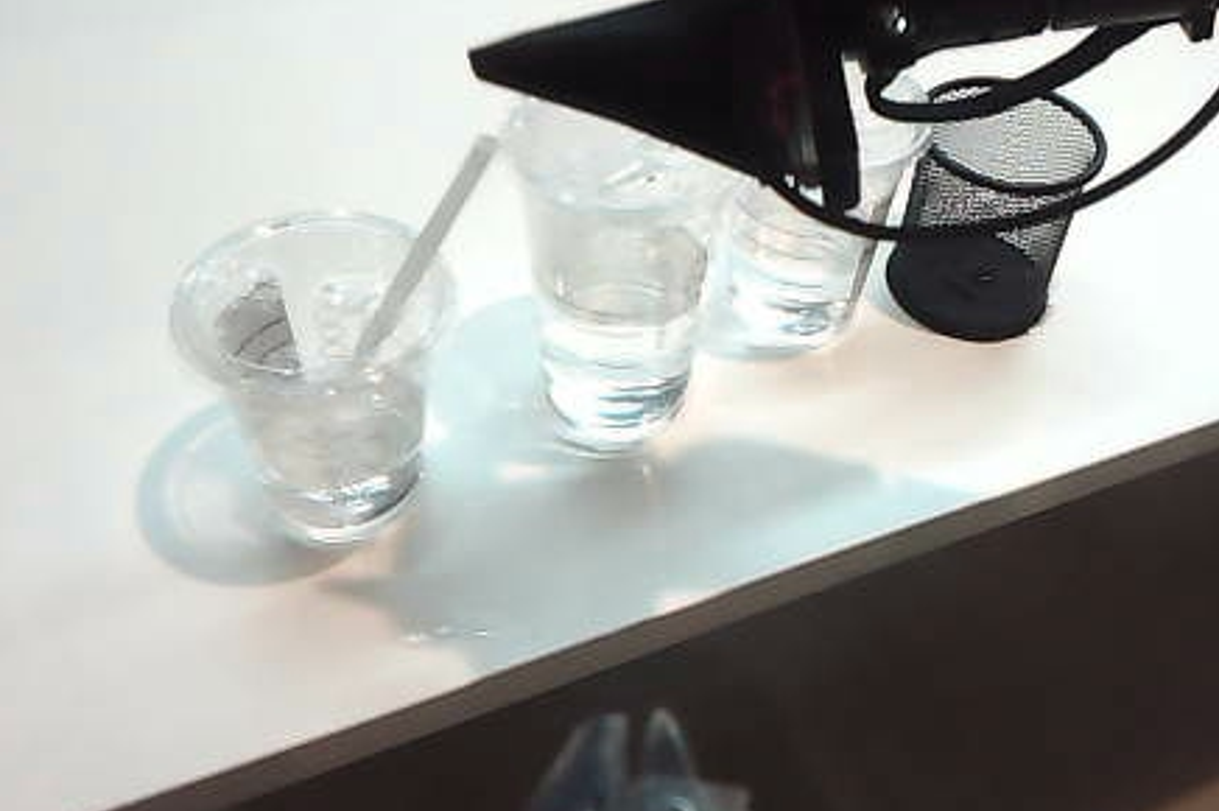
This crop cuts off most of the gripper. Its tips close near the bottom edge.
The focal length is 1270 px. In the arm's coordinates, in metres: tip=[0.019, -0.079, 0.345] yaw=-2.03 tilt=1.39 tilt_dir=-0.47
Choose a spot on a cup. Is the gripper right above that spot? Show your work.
Cup: at (317, 376)
Where the gripper would land: below the picture
Offset right in the picture: about -0.127 m
Offset up in the picture: about 0.257 m
Picture right, in the arm's axes = (cos(yaw), sin(yaw)) = (cos(-2.03), sin(-2.03)) = (-0.443, -0.896)
Picture up, in the arm's axes = (-sin(yaw), cos(yaw)) = (0.896, -0.443)
Move = offset right * picture right + offset up * picture up = -0.127 * (-0.443, -0.896) + 0.257 * (0.896, -0.443) = (0.287, 0.000) m
Target = tip + move = (0.019, -0.079) + (0.287, 0.000) = (0.306, -0.079) m
Length of the move = sqrt(0.287^2 + 0.000^2) = 0.287 m
Lined up (within 0.02 m)? 0.287 >= 0.02, so no
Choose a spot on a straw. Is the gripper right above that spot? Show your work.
Straw: at (417, 258)
Where the gripper would land: below the picture
Offset right in the picture: about -0.101 m
Offset up in the picture: about 0.301 m
Picture right, in the arm's axes = (cos(yaw), sin(yaw)) = (cos(-2.03), sin(-2.03)) = (-0.443, -0.896)
Picture up, in the arm's axes = (-sin(yaw), cos(yaw)) = (0.896, -0.443)
Move = offset right * picture right + offset up * picture up = -0.101 * (-0.443, -0.896) + 0.301 * (0.896, -0.443) = (0.314, -0.043) m
Target = tip + move = (0.019, -0.079) + (0.314, -0.043) = (0.333, -0.122) m
Length of the move = sqrt(0.314^2 + (-0.043)^2) = 0.317 m
Lined up (within 0.02 m)? 0.317 >= 0.02, so no
